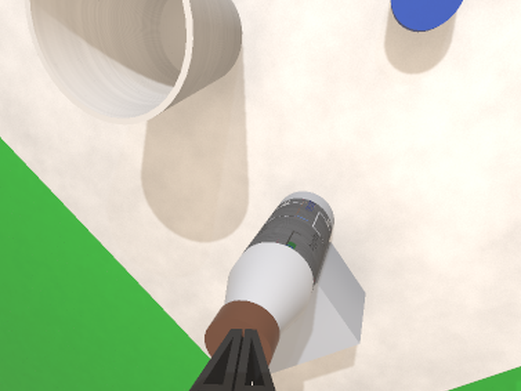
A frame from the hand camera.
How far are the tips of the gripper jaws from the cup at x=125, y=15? 8.1 inches
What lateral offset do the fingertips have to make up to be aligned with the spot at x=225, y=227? 1.3 inches to the left
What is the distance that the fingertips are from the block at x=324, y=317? 5.3 inches
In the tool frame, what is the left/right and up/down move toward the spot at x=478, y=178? 5.2 inches to the right; 0.6 inches up
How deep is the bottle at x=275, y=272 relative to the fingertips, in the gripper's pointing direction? 2.6 inches
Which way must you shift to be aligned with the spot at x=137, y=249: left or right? left
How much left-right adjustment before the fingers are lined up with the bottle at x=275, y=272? 0.3 inches to the right
